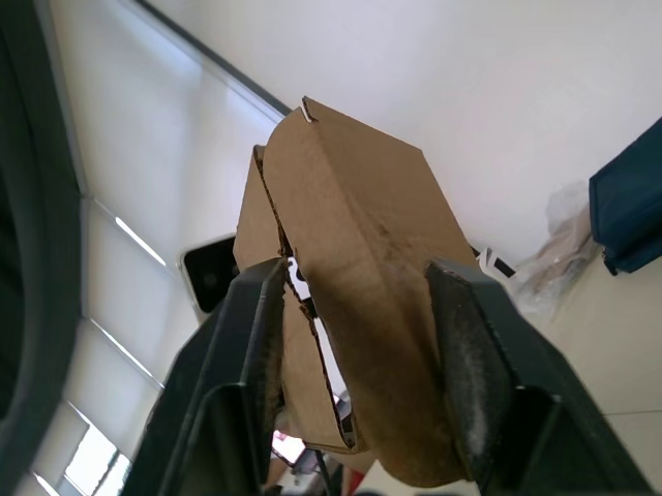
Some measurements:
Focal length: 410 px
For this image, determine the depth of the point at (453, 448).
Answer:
It's roughly 8.1 cm from the lens.
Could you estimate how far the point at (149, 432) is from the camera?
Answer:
The camera is 5.8 cm from the point at (149, 432).
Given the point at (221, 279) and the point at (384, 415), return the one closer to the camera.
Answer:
Closer: the point at (384, 415)
